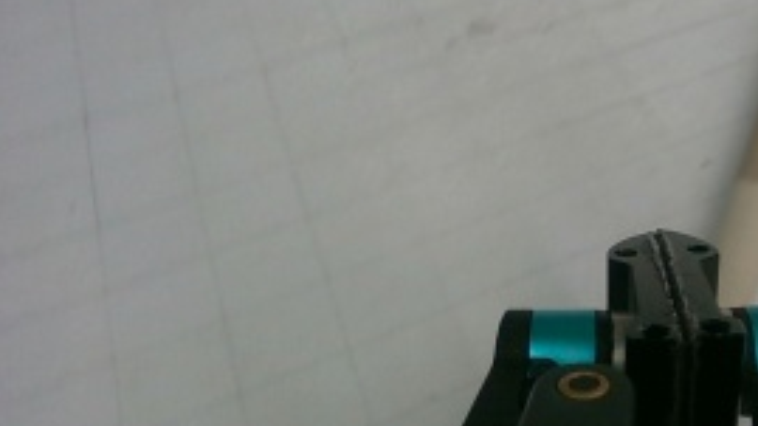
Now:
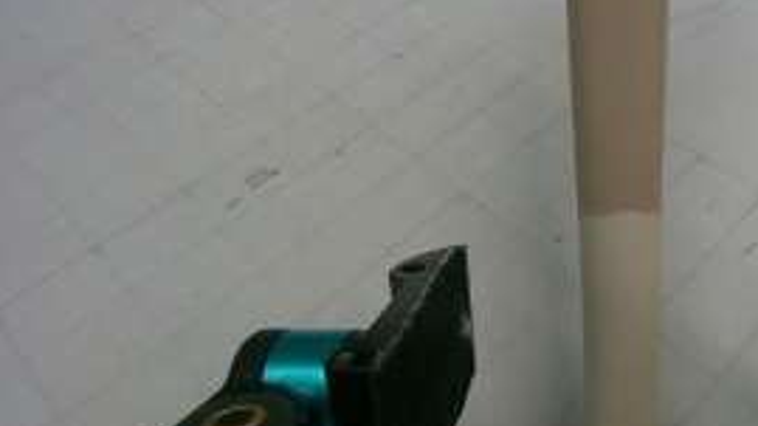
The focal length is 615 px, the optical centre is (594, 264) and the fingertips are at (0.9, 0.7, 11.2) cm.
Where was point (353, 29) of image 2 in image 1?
out of view
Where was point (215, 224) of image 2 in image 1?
[434, 56]
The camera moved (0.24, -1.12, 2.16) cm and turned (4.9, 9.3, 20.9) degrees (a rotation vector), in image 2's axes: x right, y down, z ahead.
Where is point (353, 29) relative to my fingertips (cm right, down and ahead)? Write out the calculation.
Same point in image 1: out of view, so can't triangulate
Depth by eye ~ 19.5 cm
Right of the camera = (x - centre x) * depth / focal length = (353 - 594) * 19.5 / 615 = -7.6 cm
Down from the camera = (y - centre y) * depth / focal length = (29 - 264) * 19.5 / 615 = -7.5 cm
From the fingertips = (right, down, depth) - fingertips = (-7.6, -7.5, 19.5) - (0.9, 0.7, 11.2) = (-8.5, -8.2, 8.3) cm
Would closing now pinch that exact spot? no
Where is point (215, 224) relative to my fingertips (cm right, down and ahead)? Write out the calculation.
Same point in image 1: (434, 56)
Lens distortion: small
Without the rotation = (434, 56) rotated by (-4.9, -9.3, -20.9) degrees = (270, 192)
Disparity in x = 270 - 215 = 55 px
Pixels from centre = 270 - 594 = -324 px
Depth = (focal length * move right - pixels from centre * move ahead) / disparity = (615 * 0.24 - (-324) * 2.16) / 55 = (147.6 - (-699.84)) / 55 = 847.44 / 55 = 15.4 cm
Right of the camera = (x - centre x) * depth / focal length = (215 - 594) * 15.4 / 615 = -9.5 cm
Down from the camera = (y - centre y) * depth / focal length = (224 - 264) * 15.4 / 615 = -1.0 cm
From the fingertips = (right, down, depth) - fingertips = (-9.5, -1.0, 15.4) - (0.9, 0.7, 11.2) = (-10.4, -1.7, 4.2) cm
Would closing now pinch that exact spot? no
